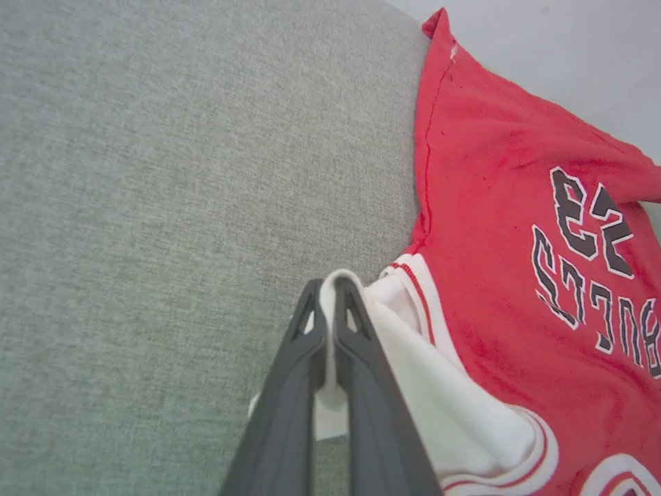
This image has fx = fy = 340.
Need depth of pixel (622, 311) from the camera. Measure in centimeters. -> 23.2 cm
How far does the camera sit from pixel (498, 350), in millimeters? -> 160 mm
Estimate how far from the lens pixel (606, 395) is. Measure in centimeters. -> 18.3 cm
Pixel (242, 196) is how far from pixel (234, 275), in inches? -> 1.4 in
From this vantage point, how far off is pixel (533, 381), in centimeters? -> 16.5 cm
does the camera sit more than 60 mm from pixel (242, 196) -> yes
